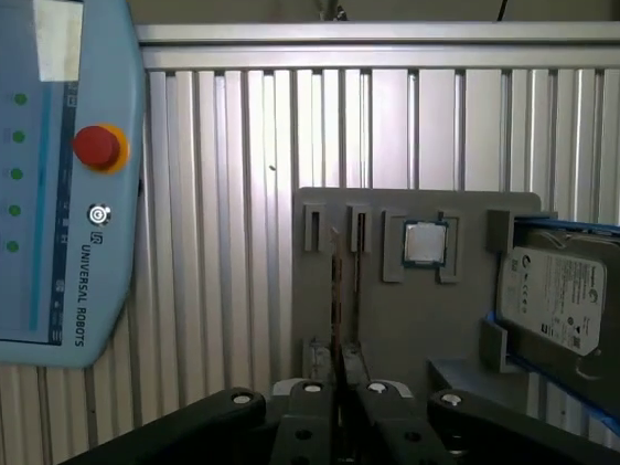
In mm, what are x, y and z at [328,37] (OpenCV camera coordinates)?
(15, -158, 353)

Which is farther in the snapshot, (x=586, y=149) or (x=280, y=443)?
(x=586, y=149)

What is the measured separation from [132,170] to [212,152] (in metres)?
0.065

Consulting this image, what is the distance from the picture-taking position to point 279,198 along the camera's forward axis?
1.191 feet

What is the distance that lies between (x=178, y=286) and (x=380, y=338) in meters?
0.175

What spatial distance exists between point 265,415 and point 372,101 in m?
0.303

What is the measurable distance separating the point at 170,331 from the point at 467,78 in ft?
1.070

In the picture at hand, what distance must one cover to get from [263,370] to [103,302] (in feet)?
0.464

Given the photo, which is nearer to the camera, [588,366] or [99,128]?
[588,366]

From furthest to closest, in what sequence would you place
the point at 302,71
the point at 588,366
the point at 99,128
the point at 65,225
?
the point at 302,71 → the point at 65,225 → the point at 99,128 → the point at 588,366

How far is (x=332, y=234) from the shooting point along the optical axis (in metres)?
0.355

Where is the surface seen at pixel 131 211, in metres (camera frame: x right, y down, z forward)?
(-0.136, -0.016, 0.329)

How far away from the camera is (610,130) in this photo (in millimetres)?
372

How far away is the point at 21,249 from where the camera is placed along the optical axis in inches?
12.88

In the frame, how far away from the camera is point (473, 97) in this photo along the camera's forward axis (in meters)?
0.365

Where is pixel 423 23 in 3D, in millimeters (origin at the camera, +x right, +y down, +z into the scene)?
(92, -170, 355)

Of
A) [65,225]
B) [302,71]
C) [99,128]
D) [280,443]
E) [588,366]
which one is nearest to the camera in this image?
[280,443]

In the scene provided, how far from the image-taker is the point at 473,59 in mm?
361

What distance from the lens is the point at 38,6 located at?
31.2 cm

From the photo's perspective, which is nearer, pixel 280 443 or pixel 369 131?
pixel 280 443

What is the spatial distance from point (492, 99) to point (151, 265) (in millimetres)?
316

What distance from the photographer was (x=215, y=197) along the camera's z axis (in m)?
0.360

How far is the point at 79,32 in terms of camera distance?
1.032 ft
